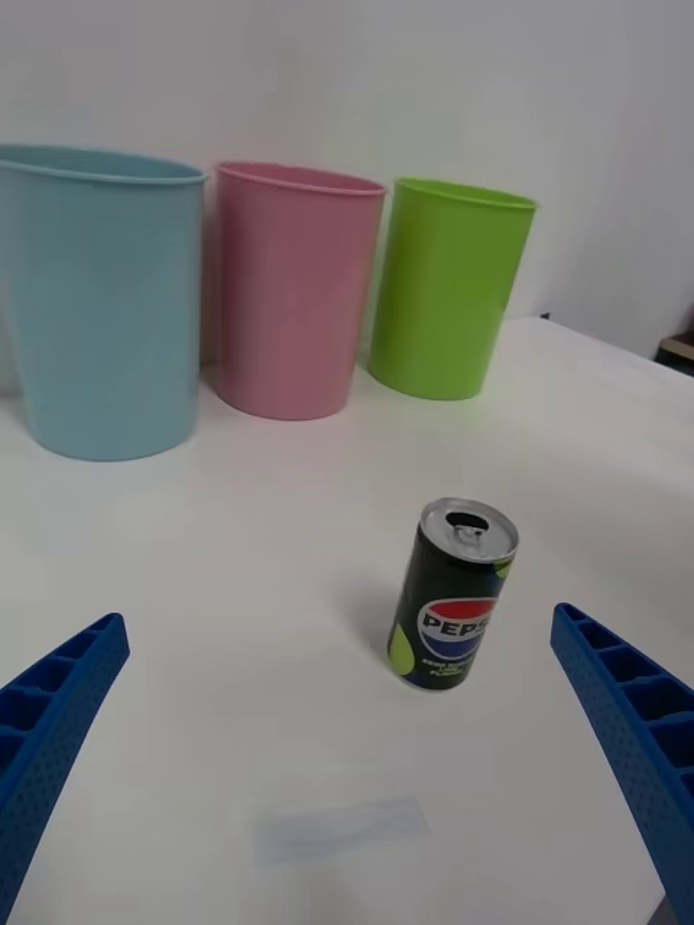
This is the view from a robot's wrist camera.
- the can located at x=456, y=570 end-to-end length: 4 in
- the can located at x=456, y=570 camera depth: 11 in
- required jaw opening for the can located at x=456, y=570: 2 in
